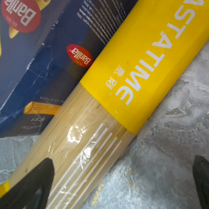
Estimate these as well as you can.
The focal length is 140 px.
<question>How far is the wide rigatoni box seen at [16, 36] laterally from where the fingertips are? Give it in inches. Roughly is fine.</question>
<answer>left 4 in</answer>
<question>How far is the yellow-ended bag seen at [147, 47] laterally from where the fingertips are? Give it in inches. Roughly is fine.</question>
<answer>right 1 in</answer>
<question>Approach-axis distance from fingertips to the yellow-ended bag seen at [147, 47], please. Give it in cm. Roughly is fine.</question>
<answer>approximately 7 cm</answer>
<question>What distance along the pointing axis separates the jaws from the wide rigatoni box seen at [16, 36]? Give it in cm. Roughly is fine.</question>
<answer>approximately 8 cm</answer>
